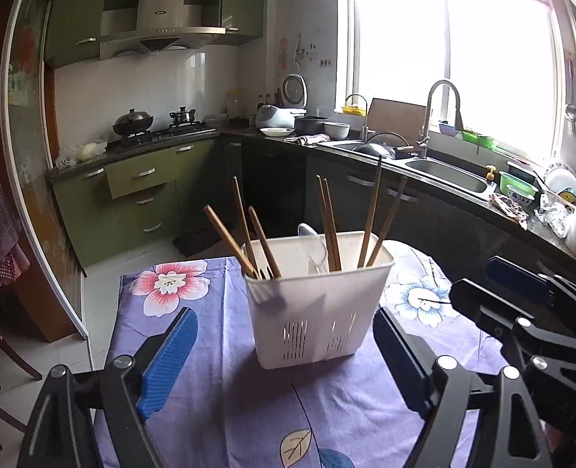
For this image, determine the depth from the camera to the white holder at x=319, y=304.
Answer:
About 23.4 centimetres.
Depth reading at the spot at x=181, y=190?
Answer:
About 171.5 centimetres.
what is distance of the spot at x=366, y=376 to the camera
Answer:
About 27.9 centimetres.
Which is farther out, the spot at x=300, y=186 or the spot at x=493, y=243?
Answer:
The spot at x=300, y=186.
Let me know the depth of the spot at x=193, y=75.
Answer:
About 185.8 centimetres.
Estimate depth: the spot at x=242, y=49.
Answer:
About 194.7 centimetres.
